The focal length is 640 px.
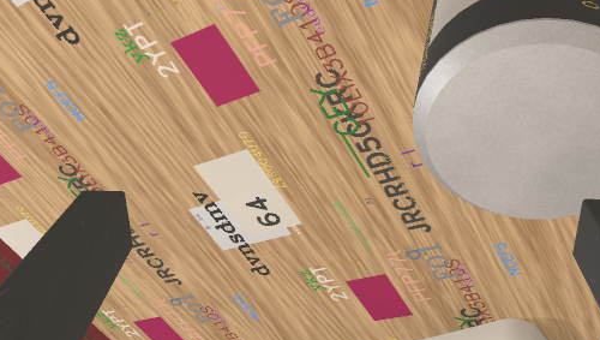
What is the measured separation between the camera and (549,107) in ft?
0.508

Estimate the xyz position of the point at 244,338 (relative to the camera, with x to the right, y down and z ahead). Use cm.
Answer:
(-4.1, 12.5, 49.3)

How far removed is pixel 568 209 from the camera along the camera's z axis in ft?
0.575

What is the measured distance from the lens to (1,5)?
33.7cm

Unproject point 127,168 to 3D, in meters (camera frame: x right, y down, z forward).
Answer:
(-0.104, -0.001, 0.397)

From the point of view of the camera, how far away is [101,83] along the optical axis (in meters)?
0.356

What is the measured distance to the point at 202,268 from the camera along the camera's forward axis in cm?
44.7

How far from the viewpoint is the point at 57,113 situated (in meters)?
0.380

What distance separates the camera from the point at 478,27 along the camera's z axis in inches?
6.05

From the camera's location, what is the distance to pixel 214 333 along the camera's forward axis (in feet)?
1.634

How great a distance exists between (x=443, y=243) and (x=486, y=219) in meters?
0.033

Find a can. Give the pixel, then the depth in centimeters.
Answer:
(538, 57), 14.7 centimeters
